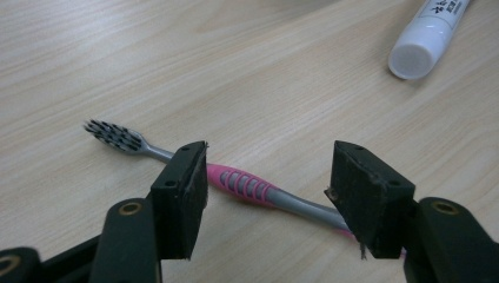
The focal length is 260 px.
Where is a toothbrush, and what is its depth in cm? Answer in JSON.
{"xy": [234, 181], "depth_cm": 12.9}
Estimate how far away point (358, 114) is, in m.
0.165
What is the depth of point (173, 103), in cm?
15.9
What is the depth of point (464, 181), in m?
0.150
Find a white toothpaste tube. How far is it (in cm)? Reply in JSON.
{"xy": [421, 44], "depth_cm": 15.5}
